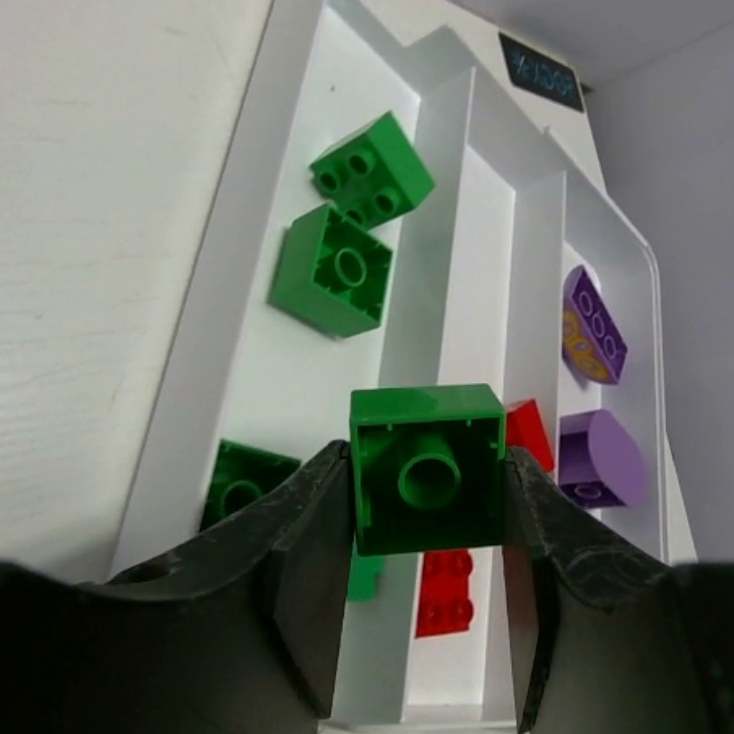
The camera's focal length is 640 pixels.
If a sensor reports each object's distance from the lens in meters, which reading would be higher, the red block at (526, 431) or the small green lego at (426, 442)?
The red block
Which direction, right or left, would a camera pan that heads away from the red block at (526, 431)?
Left
